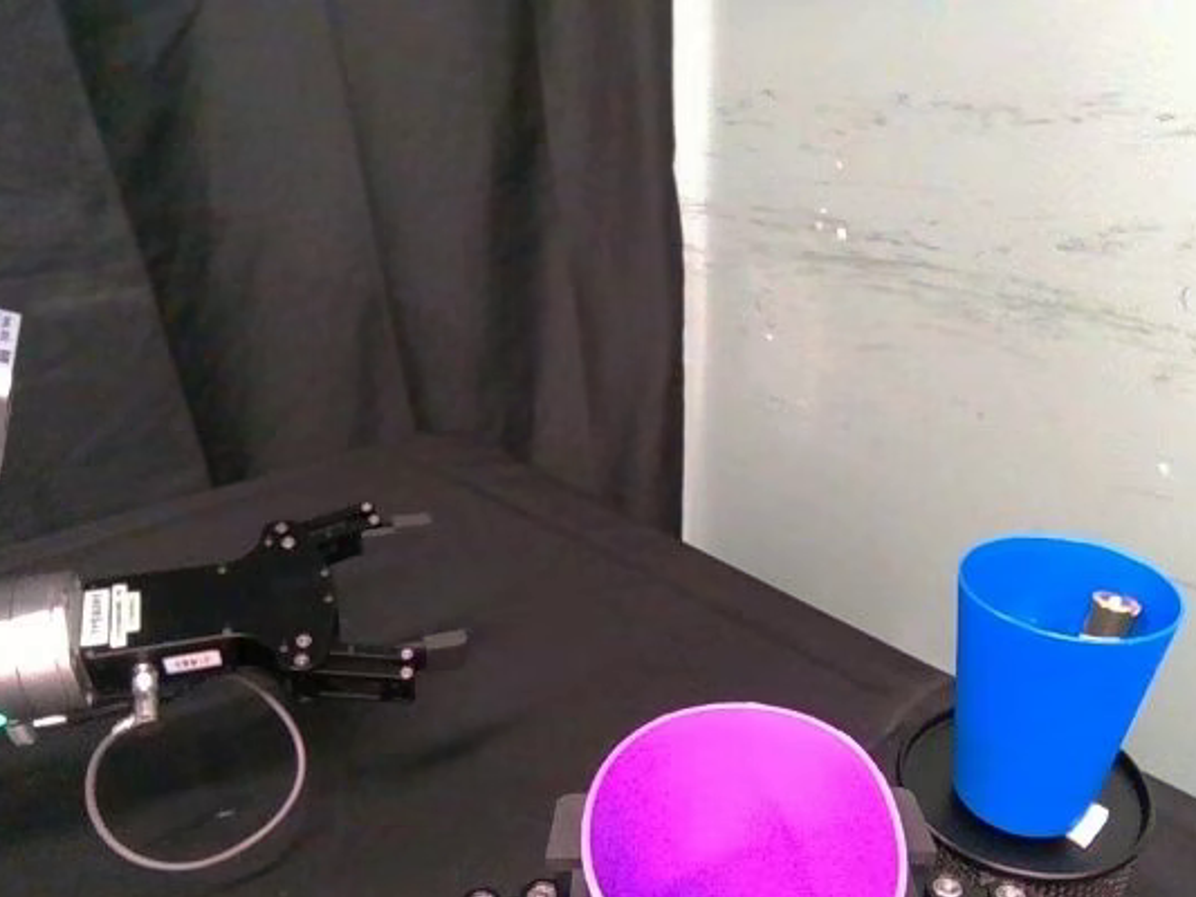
the blue cup at 1046,696 length estimate: 9.4cm
camera depth of the blue cup at 1046,696: 24.8cm
